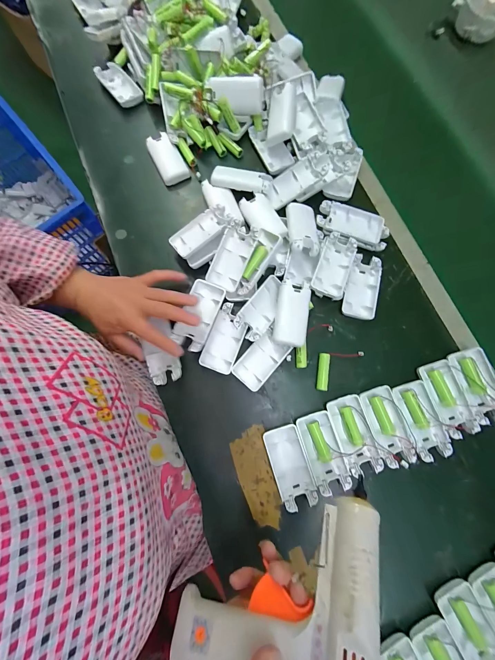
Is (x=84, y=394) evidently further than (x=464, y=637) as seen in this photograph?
No

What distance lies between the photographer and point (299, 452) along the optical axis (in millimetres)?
338

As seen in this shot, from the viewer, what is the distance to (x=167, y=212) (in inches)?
16.47

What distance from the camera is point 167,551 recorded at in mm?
234

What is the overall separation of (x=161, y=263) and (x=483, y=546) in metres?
0.559

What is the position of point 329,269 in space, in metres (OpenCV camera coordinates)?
(0.119, -0.087, 0.383)

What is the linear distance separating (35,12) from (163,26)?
0.294 metres

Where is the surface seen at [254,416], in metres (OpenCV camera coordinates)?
(0.010, 0.117, 0.359)

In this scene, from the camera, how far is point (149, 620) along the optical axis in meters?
0.196

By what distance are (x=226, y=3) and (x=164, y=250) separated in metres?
0.458

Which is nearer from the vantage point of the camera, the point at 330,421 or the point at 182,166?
the point at 330,421

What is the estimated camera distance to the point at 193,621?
233 millimetres

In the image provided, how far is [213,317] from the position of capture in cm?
35.9

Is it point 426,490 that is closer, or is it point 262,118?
point 426,490

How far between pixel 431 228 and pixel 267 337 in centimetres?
48.8

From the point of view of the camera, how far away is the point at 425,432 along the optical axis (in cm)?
34.7

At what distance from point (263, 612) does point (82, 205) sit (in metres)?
1.009

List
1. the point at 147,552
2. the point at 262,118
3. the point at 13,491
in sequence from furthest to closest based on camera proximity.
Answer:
the point at 262,118, the point at 147,552, the point at 13,491

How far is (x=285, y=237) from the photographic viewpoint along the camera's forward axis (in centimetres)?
39.6

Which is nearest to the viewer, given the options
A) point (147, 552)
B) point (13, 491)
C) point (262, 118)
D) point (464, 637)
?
point (13, 491)

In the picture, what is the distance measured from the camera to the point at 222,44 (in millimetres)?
403

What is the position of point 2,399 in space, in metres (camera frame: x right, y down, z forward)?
(-0.158, 0.045, 0.171)

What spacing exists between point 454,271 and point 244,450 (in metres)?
0.560
